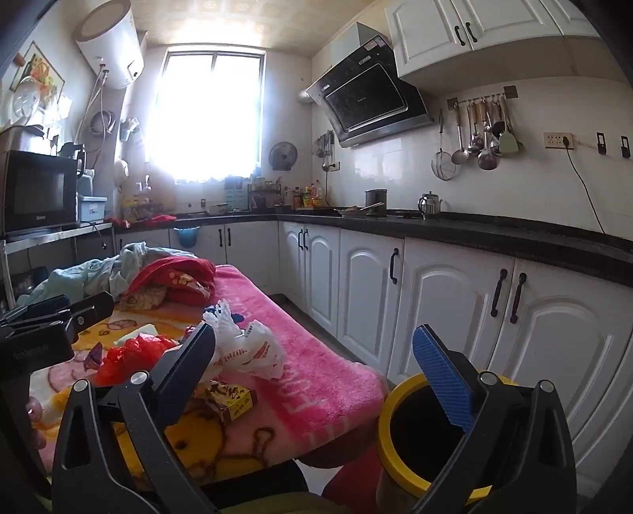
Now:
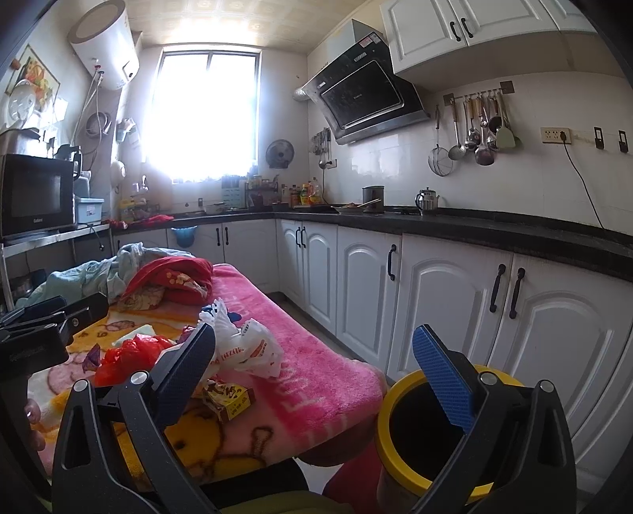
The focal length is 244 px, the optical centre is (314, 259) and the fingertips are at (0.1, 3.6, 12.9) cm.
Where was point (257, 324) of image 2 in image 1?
[260, 325]
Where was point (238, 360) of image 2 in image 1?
[241, 361]
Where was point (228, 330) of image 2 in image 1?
[231, 331]
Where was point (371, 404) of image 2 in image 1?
[372, 407]
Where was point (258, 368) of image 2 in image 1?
[261, 369]
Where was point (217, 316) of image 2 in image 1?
[221, 317]
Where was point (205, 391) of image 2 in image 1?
[207, 391]
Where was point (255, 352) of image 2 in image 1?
[258, 354]
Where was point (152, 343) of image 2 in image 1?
[155, 343]
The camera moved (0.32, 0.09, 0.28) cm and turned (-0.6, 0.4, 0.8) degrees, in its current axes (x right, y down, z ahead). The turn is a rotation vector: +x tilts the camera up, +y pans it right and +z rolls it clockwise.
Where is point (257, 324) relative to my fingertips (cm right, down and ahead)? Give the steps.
Match in image 1: (260, 325)
Lens distortion: small
With the camera's turn undone = (260, 325) rotated by (0.6, -0.4, -0.8) degrees = (259, 323)
Shift in x = 259 - 257 = 2 px, too small to triangulate
Depth by eye: about 29.6 cm
Right of the camera: about -7.3 cm
Down from the camera: about 8.2 cm
From the fingertips = (right, down, depth) - fingertips = (-7.3, 8.2, 29.6) - (0.1, 3.6, 12.9) = (-7.4, 4.6, 16.7) cm
Between the fingers? no
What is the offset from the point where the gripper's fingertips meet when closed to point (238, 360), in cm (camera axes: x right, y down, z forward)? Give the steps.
Match in image 1: (241, 361)
Lens distortion: too large to triangulate
Depth by eye: about 25.8 cm
Right of the camera: about -9.0 cm
Down from the camera: about 11.9 cm
From the fingertips = (right, down, depth) - fingertips = (-9.0, 11.9, 25.8) - (0.1, 3.6, 12.9) = (-9.1, 8.3, 12.9) cm
Between the fingers? no
